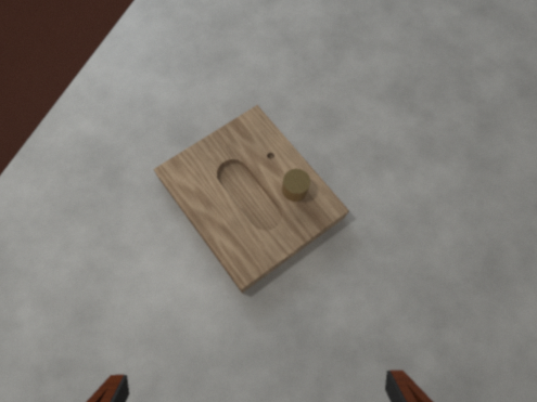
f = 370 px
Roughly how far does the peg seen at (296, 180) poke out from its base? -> About 0.019 m.
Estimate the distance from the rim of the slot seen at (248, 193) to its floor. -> About 0.009 m.
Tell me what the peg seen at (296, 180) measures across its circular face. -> About 0.026 m.
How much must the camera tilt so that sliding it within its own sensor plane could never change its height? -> About 22°.
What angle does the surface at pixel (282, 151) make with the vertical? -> About 90°.
